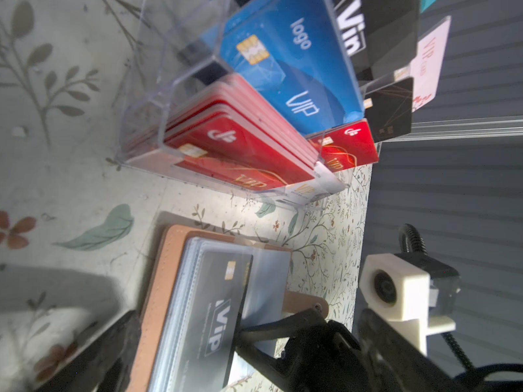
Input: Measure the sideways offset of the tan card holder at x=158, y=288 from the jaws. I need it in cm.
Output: 4.3 centimetres left
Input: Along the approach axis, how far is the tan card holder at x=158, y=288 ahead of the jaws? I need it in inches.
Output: 0.7 inches
